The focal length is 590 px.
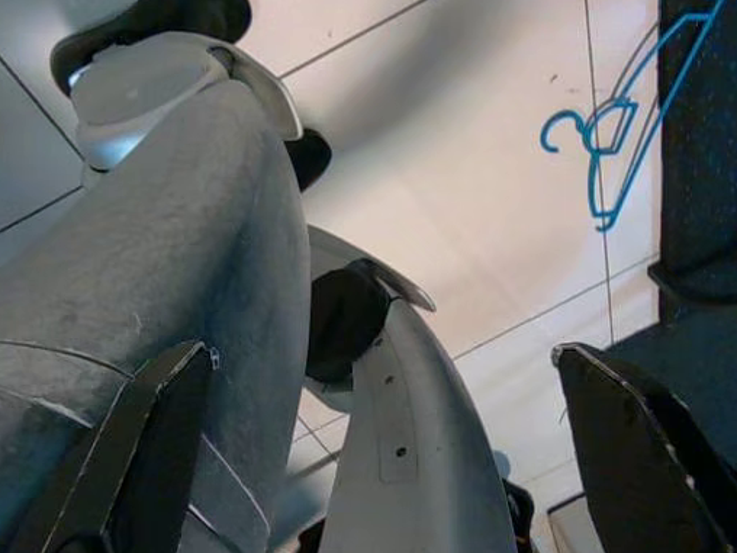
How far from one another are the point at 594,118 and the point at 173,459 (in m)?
0.74

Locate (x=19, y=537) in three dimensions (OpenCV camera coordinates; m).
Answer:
(-0.039, 0.029, 0.064)

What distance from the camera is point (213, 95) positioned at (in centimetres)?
22.6

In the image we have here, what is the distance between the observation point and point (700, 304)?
2.866 ft

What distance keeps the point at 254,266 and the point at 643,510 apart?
114mm

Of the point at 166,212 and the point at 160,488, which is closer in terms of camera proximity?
the point at 160,488

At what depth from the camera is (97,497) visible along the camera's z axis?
6.8 cm

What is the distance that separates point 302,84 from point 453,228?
0.28 metres

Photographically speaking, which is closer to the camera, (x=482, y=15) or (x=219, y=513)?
(x=219, y=513)

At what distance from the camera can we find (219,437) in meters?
0.13

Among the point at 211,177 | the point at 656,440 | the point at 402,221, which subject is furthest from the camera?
the point at 402,221

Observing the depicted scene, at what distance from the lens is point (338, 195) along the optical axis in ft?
2.21

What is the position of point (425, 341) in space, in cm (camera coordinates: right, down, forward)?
(3.6, 4.2, 37.3)

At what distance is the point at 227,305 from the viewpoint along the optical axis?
0.15 meters

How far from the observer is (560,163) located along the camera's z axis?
0.75 m

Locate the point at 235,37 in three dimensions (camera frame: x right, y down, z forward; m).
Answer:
(-0.119, -0.213, 0.524)

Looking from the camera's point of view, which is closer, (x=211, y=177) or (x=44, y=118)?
(x=211, y=177)

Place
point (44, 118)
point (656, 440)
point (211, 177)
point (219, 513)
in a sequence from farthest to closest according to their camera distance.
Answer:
point (44, 118) → point (211, 177) → point (219, 513) → point (656, 440)

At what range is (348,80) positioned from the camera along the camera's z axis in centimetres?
59.3

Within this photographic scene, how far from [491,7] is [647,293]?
0.55 meters

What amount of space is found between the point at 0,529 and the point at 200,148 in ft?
0.41

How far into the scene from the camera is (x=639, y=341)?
970 mm

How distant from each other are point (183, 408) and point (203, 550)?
4.1 cm
